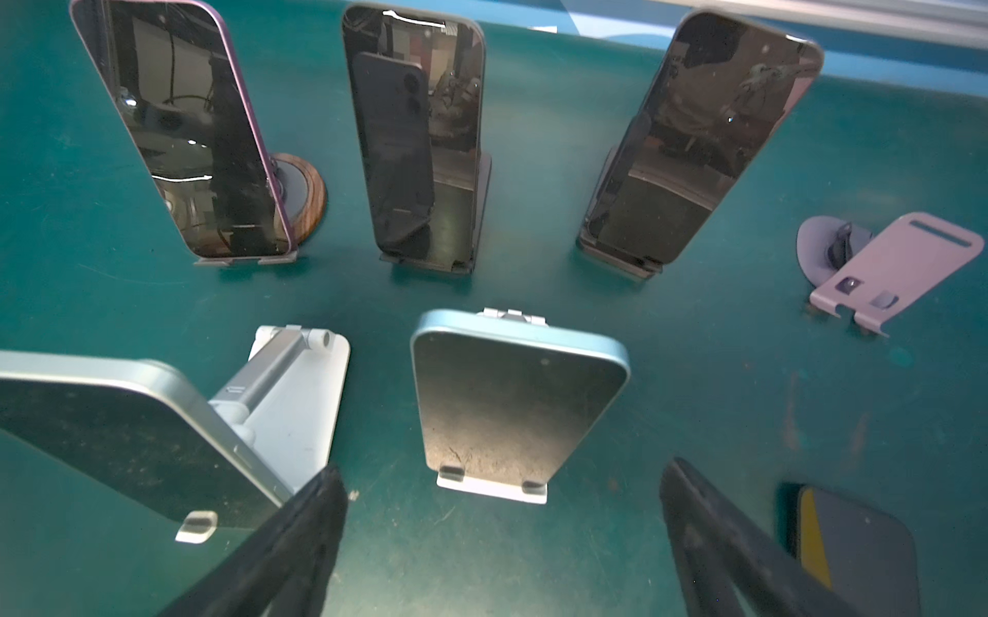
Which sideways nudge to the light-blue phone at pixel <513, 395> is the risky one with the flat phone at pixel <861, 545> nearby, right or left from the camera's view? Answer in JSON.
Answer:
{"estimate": "right"}
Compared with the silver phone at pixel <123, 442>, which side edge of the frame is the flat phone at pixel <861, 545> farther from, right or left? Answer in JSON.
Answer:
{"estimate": "left"}
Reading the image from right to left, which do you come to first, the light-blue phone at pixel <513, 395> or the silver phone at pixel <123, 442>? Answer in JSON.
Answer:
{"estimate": "the light-blue phone"}
